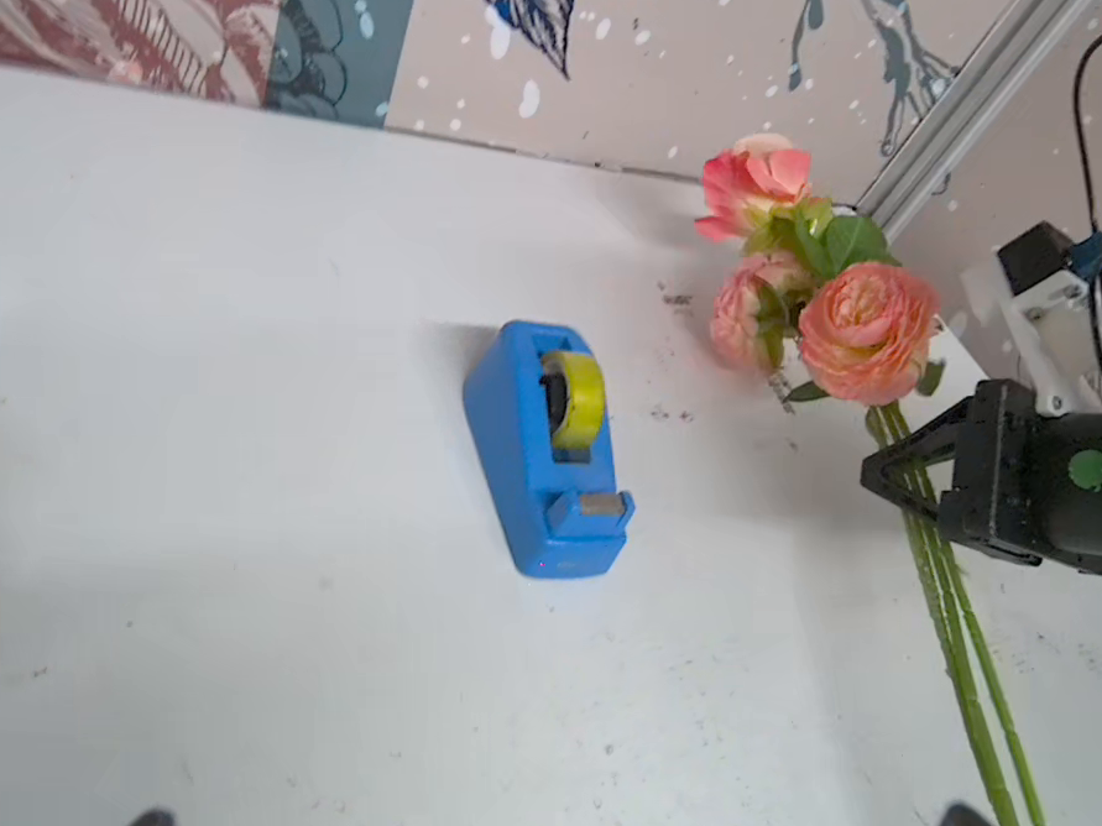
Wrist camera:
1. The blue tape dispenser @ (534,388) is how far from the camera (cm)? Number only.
40.6
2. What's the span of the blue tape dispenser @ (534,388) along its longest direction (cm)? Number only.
12.1
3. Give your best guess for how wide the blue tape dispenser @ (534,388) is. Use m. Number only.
0.065
